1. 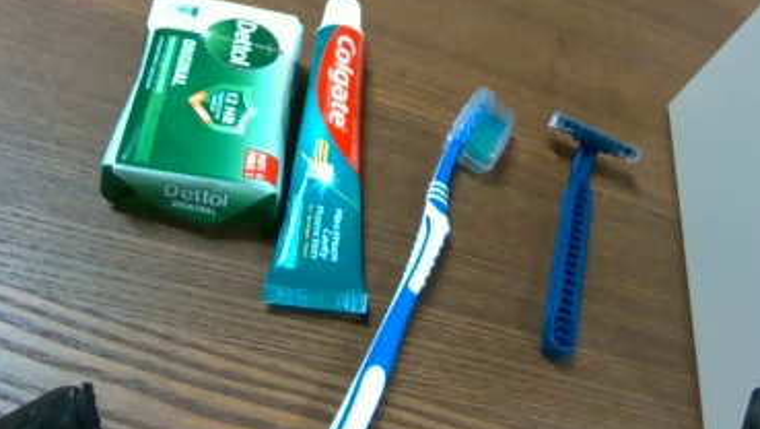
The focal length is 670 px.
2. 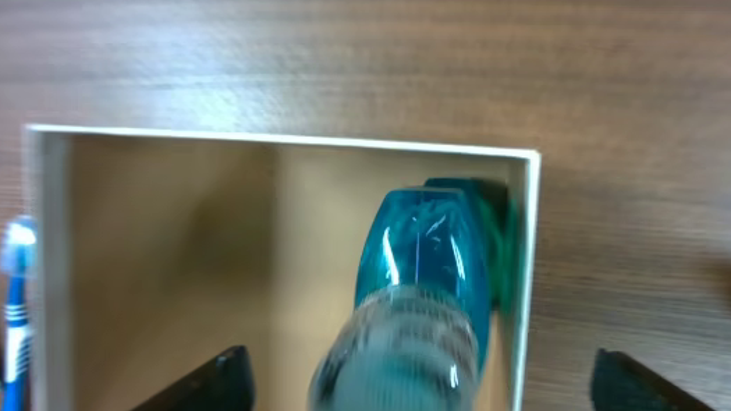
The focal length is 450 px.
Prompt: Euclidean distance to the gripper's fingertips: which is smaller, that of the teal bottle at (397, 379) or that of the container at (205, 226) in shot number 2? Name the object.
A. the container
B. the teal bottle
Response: B

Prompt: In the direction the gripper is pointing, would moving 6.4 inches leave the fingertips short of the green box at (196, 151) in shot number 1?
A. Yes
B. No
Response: B

